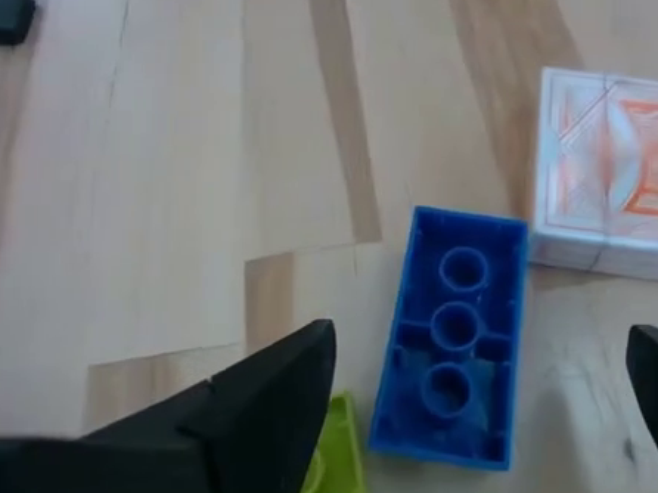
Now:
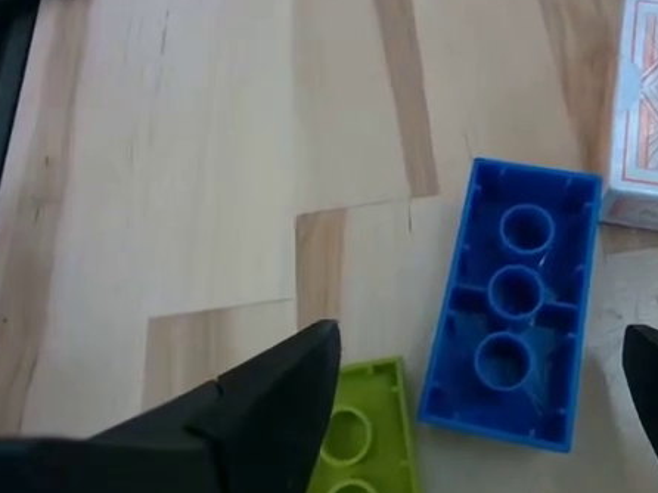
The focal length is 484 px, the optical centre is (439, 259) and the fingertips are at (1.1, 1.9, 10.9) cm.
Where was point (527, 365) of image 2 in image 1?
[468, 392]
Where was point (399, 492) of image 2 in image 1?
out of view
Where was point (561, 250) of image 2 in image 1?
[495, 287]
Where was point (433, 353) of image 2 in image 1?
[381, 384]
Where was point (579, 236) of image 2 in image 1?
[510, 275]
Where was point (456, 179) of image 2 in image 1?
[398, 225]
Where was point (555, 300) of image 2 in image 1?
[491, 332]
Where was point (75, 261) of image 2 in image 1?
[6, 311]
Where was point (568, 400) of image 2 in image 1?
[506, 423]
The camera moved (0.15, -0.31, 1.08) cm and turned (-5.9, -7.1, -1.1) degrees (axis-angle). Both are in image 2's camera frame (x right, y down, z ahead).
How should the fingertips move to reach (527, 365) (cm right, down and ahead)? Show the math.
Same point in image 1: (468, 392)
Lens distortion: small
Corrected for the turn = (468, 392) rotated by (5.9, 7.1, 1.1) degrees = (526, 342)
Disparity in y = 342 - 365 = -23 px
Pixels from centre = 342 - 259 = 83 px
Depth = (focal length · move down - pixels from centre · move ahead) / disparity = (484 · (-0.31) - 83 · 1.08) / (-23) = (-150.04 - 89.64) / (-23) = -239.68 / (-23) = 10.4 cm
Right of the camera = (x - centre x) · depth / focal length = (527 - 439) · 10.4 / 484 = 1.9 cm
Down from the camera = (y - centre y) · depth / focal length = (365 - 259) · 10.4 / 484 = 2.3 cm
From the fingertips = (right, down, depth) - fingertips = (1.9, 2.3, 10.4) - (1.1, 1.9, 10.9) = (0.8, 0.4, -0.5) cm
Is that point where the fingertips would close? yes
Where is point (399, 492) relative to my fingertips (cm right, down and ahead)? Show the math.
Same point in image 1: out of view, so can't triangulate
Estimated depth ≈ 11.0 cm
Right of the camera = (x - centre x) · depth / focal length = (399 - 439) · 11.0 / 484 = -0.9 cm
Down from the camera = (y - centre y) · depth / focal length = (492 - 259) · 11.0 / 484 = 5.3 cm
From the fingertips = (right, down, depth) - fingertips = (-0.9, 5.3, 11.0) - (1.1, 1.9, 10.9) = (-2.0, 3.4, 0.1) cm
Is that point where the fingertips would close? no
